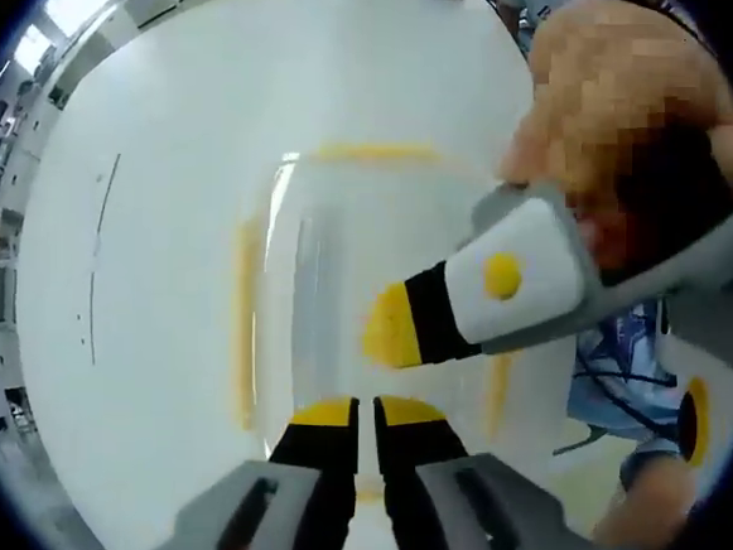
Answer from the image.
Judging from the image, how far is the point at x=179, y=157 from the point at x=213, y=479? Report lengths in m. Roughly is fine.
Estimated: 0.36 metres.
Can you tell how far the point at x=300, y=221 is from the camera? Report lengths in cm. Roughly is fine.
21 centimetres from the camera.
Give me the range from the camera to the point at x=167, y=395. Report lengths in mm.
Looks like 196 millimetres.
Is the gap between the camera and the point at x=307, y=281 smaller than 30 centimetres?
Yes.
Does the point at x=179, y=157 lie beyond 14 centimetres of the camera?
Yes.
